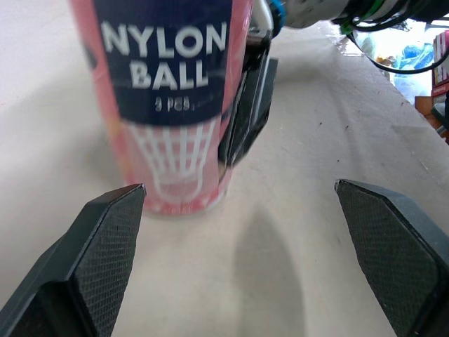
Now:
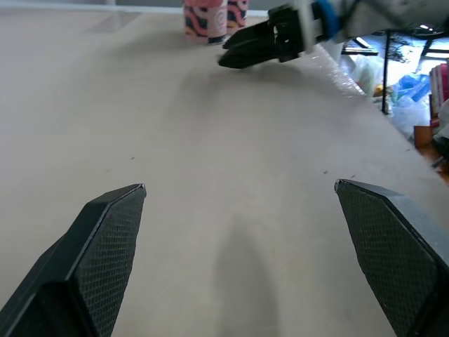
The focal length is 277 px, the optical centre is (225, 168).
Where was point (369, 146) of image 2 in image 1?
[369, 109]
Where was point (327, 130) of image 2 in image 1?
[325, 94]
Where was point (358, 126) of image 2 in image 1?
[358, 88]
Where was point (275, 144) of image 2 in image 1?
[271, 109]
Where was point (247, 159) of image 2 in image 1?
hidden
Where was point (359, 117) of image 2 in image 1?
[359, 79]
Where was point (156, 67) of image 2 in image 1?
hidden
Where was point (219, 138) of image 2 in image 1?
hidden
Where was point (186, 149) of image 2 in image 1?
hidden
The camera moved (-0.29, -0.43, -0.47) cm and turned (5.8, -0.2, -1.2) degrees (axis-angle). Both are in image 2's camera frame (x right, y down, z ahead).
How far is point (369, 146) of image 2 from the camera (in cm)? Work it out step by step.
Same point in image 1: (369, 109)
Lens distortion: small
With the camera's turn undone = (369, 109) rotated by (-5.8, 0.2, 1.2) degrees = (369, 141)
Shift in y = 141 − 146 = -5 px, too small to triangulate
Estimated depth ≈ 21.9 cm
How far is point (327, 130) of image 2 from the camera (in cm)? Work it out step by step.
Same point in image 1: (325, 94)
Lens distortion: small
With the camera's turn undone = (325, 94) rotated by (-5.8, 0.2, 1.2) degrees = (325, 125)
Shift in y = 125 − 130 = -5 px, too small to triangulate
Estimated depth ≈ 23.6 cm
